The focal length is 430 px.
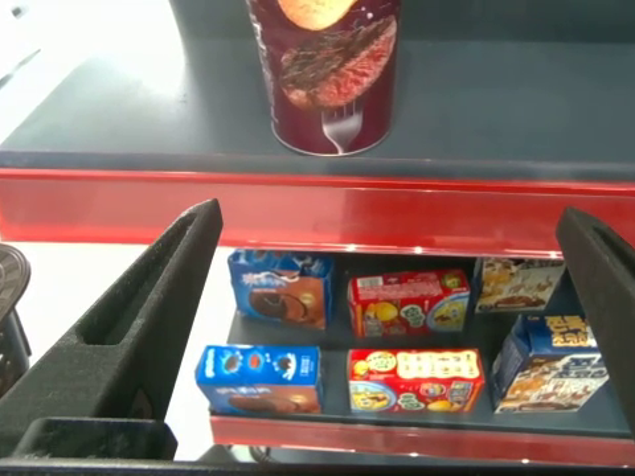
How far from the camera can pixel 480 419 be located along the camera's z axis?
462mm

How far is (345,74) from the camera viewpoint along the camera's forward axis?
18.4cm

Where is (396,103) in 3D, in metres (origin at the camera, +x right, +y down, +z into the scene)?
(0.044, -0.075, 0.240)

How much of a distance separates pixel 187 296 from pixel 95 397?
37mm

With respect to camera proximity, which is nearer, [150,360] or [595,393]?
[150,360]

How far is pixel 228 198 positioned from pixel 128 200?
52mm

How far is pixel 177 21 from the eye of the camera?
1.076ft

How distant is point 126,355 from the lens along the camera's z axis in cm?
7.8

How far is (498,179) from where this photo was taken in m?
0.20

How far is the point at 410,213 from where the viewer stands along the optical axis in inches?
8.27

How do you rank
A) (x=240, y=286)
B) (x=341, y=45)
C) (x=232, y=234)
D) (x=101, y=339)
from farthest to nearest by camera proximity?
1. (x=240, y=286)
2. (x=232, y=234)
3. (x=341, y=45)
4. (x=101, y=339)

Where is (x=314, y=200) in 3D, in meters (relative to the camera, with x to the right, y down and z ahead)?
(-0.001, -0.019, 0.213)

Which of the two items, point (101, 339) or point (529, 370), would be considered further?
point (529, 370)

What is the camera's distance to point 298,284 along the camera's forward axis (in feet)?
1.70

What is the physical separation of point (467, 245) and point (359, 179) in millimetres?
65

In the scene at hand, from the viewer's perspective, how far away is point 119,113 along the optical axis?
25.6 centimetres

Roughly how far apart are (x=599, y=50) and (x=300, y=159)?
0.22 m

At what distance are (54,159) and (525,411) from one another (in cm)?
49.3

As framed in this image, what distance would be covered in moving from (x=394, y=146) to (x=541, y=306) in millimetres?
440

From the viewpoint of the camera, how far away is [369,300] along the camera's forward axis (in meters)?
0.50

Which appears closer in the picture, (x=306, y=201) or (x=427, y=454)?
(x=306, y=201)

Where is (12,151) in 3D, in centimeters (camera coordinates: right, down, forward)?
(-15.7, -4.5, 23.5)

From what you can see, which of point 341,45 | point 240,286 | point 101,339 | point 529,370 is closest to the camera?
point 101,339
